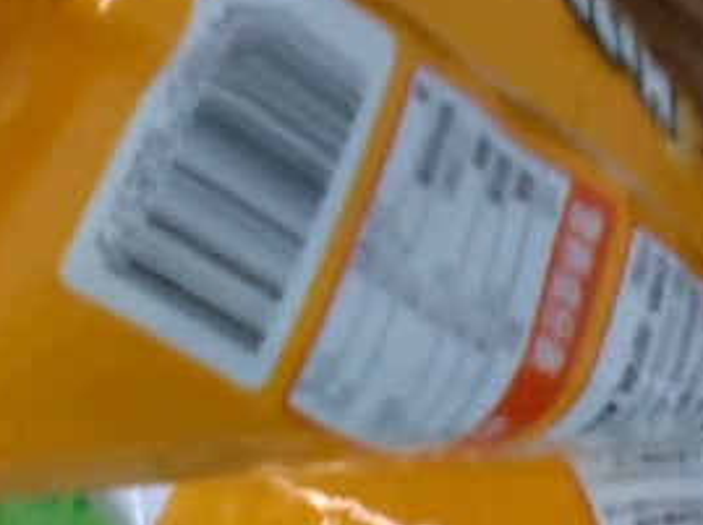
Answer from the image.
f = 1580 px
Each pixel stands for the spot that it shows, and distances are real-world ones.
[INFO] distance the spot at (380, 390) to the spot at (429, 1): 48 mm
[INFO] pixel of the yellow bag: (330, 272)
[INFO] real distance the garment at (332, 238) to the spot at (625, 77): not in view
